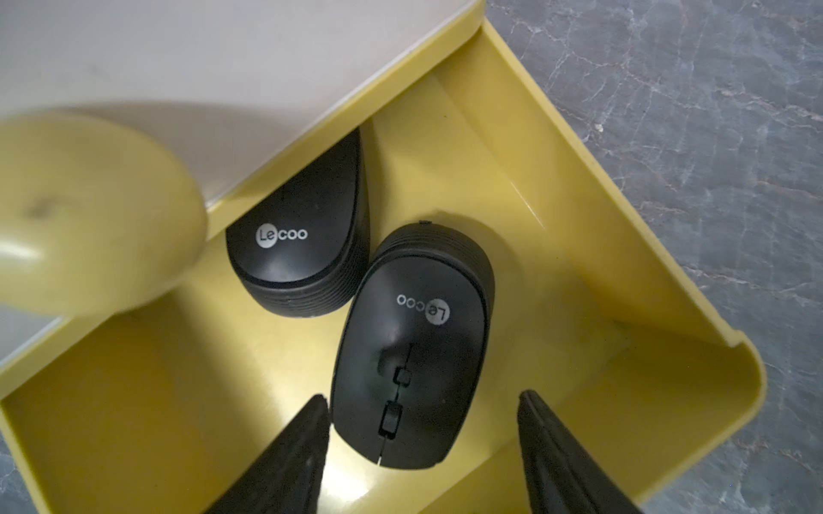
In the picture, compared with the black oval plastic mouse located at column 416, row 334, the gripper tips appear lower.
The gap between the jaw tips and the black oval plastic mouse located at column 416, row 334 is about 2.4 cm.
